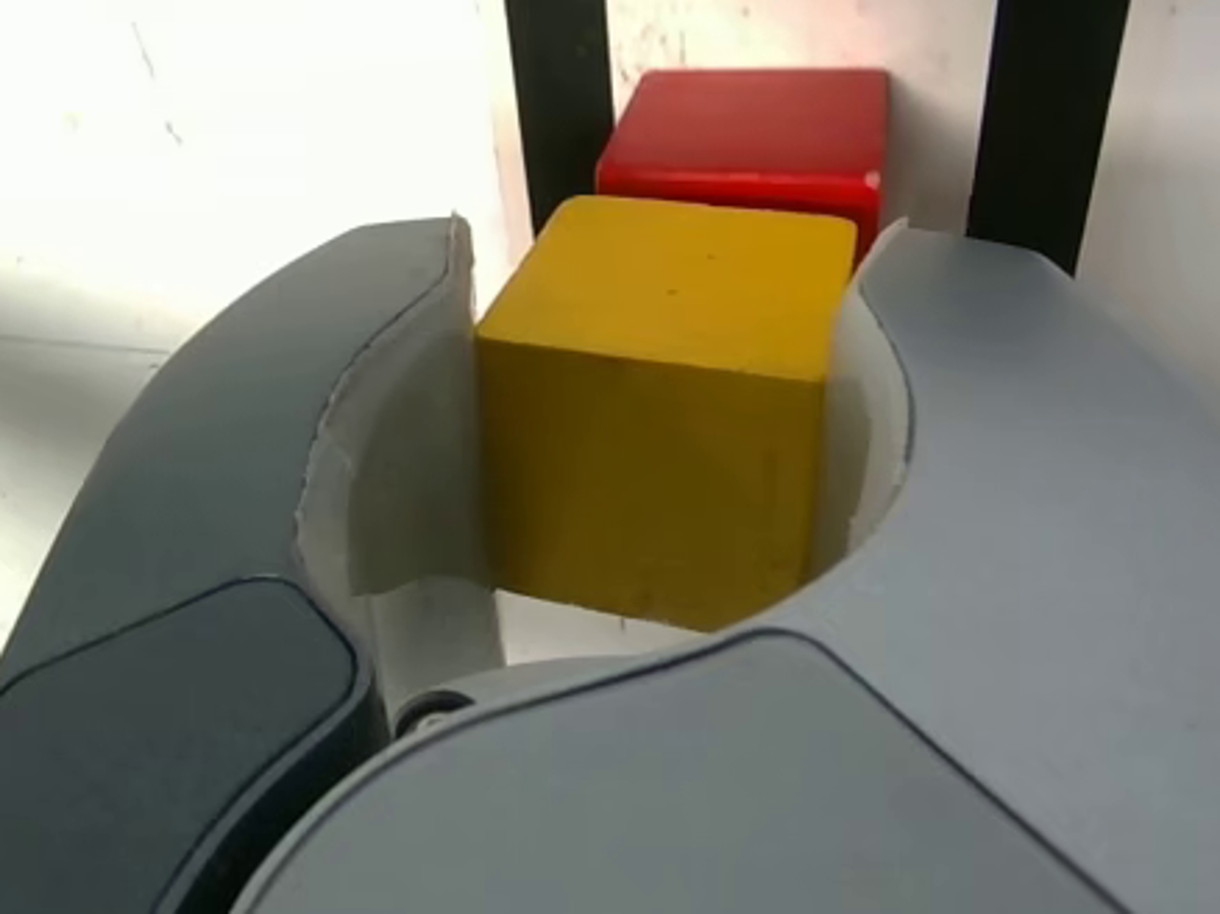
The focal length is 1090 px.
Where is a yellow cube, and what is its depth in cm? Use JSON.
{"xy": [605, 483], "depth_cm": 11.7}
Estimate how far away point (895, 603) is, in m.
0.064
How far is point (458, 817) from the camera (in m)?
0.056
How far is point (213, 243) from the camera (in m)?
0.245
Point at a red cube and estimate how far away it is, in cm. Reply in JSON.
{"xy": [792, 140], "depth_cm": 15.8}
